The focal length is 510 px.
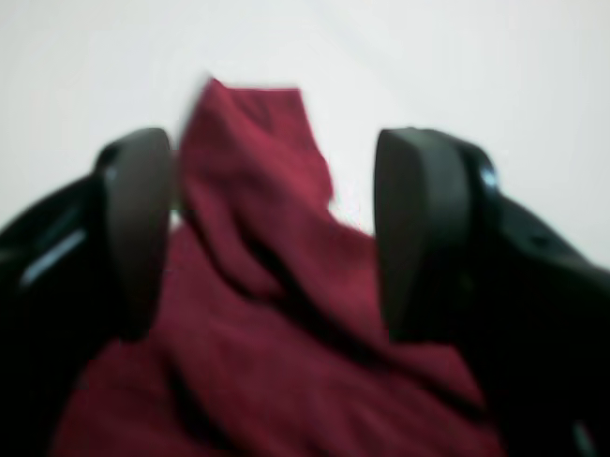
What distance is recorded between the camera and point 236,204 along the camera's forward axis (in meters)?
0.233

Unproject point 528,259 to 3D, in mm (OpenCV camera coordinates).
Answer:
(32, 4, 76)

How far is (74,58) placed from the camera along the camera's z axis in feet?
0.825

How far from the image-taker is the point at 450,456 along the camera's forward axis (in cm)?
20.4

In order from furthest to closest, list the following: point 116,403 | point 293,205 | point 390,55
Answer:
point 390,55
point 293,205
point 116,403

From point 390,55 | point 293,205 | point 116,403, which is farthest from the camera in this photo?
point 390,55

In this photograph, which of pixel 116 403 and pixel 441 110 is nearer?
pixel 116 403

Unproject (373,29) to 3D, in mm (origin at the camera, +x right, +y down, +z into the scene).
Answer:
(42, -124, 310)

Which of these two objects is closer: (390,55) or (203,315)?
(203,315)

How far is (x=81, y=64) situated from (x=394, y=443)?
22.9cm

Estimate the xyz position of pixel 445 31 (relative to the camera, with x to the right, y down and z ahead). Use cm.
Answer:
(9.0, -12.7, 32.3)

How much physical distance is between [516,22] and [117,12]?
0.258 metres

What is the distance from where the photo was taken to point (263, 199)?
237 millimetres

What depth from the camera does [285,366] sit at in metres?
0.207

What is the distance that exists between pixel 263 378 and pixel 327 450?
35 millimetres

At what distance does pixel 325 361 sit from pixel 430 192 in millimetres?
140

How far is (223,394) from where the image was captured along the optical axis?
7.66 inches

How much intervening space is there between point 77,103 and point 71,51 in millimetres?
35

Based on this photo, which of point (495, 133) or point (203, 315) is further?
point (495, 133)

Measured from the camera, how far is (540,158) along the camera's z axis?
0.946 ft

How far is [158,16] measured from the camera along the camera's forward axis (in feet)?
0.910

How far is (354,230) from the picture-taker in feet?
0.788

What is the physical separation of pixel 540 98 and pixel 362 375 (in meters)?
0.209
